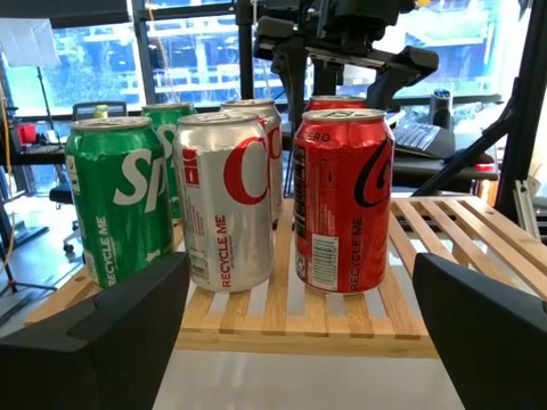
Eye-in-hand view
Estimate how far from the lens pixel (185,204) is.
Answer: That's 9.6 in.
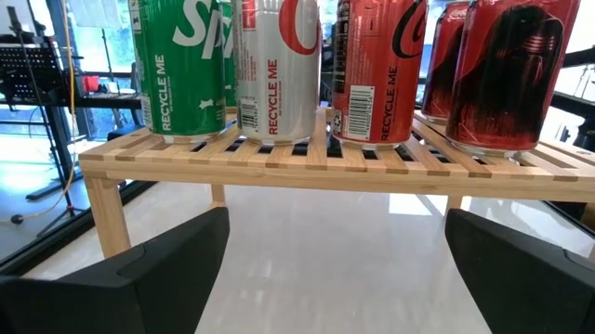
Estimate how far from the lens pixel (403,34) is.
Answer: That's 8.0 in.
